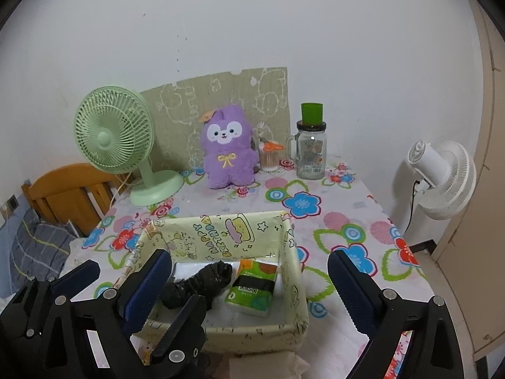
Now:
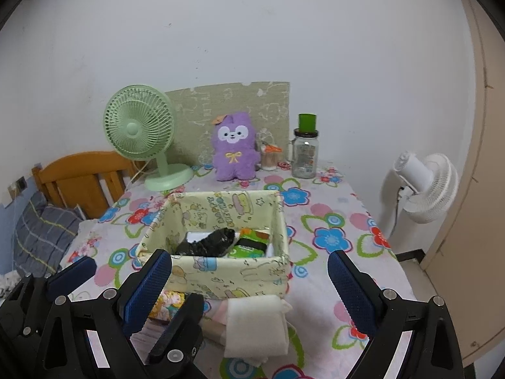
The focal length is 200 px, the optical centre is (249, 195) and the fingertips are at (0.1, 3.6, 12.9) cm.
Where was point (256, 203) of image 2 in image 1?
[258, 229]
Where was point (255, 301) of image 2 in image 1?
[263, 362]
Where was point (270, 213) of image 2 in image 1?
[277, 238]
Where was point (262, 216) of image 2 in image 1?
[266, 242]
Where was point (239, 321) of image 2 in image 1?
out of view
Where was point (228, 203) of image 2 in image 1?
[221, 231]
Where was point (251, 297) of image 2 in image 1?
[257, 356]
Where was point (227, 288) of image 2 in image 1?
[227, 349]
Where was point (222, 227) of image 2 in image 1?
[216, 258]
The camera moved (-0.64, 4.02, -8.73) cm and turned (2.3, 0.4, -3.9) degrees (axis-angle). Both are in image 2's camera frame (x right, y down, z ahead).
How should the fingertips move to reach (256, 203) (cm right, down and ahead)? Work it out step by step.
In image 1: (258, 229)
Lens distortion: small
Corrected for the turn = (258, 229) rotated by (-2.3, -0.4, 3.9) degrees = (254, 238)
Disparity in y = 238 - 203 = 35 px
Pixels from centre = 238 - 195 = 43 px
Depth = (focal length * move down - pixels from centre * move ahead) / disparity = (200 * 4.02 - 43 * (-8.73)) / 35 = (804 - (-375.39)) / 35 = 1179.39 / 35 = 33.7 cm
Right of the camera = (x - centre x) * depth / focal length = (256 - 249) * 33.7 / 200 = 1.2 cm
Down from the camera = (y - centre y) * depth / focal length = (203 - 195) * 33.7 / 200 = 1.3 cm
From the fingertips = (right, down, depth) - fingertips = (1.2, 1.3, 33.7) - (0.1, 3.6, 12.9) = (1.1, -2.3, 20.8) cm
Between the fingers? no
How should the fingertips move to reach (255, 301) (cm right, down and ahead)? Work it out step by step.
In image 1: (263, 362)
Lens distortion: too large to triangulate
Depth by eye: about 23.0 cm
Right of the camera: about 0.8 cm
Down from the camera: about 13.4 cm
From the fingertips = (right, down, depth) - fingertips = (0.8, 13.4, 23.0) - (0.1, 3.6, 12.9) = (0.7, 9.8, 10.1) cm
Between the fingers? no
